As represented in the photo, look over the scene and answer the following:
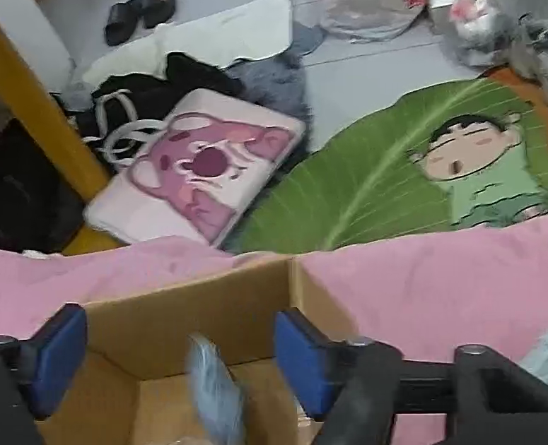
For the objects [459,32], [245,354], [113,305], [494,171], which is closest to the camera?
[113,305]

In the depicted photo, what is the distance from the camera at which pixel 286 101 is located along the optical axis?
46.20 inches

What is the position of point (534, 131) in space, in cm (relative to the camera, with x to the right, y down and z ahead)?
(51.1, -16.4, 92.3)

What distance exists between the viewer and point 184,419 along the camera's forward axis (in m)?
0.311

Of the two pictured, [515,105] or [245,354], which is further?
[515,105]

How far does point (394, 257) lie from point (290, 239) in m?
0.603

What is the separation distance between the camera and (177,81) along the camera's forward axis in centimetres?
121.2

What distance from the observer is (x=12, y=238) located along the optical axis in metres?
1.026

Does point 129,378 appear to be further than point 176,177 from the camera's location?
No

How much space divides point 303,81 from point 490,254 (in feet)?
3.159

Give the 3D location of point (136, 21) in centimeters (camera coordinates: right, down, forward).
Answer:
(-44.5, -67.1, 162.7)

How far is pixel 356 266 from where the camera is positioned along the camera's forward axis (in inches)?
13.64

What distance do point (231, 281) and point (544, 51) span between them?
0.933 m

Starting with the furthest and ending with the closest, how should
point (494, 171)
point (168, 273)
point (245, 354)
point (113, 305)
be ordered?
point (494, 171) > point (168, 273) > point (245, 354) > point (113, 305)

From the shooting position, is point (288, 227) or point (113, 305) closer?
point (113, 305)

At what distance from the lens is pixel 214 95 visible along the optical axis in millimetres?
1115

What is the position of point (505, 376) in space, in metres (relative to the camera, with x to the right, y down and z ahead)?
(0.042, 0.027, 0.086)

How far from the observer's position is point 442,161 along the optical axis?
956mm

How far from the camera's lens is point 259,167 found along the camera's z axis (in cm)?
98.7

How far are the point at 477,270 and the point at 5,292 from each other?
382mm

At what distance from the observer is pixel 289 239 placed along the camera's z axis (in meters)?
0.945

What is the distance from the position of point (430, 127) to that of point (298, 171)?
0.282 meters

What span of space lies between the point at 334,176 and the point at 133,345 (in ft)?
2.450
